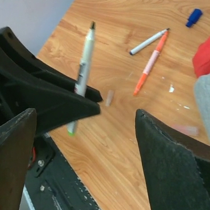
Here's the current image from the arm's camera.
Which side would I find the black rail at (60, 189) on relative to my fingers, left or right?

left

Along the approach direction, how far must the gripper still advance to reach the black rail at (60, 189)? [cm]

approximately 4.2 centimeters

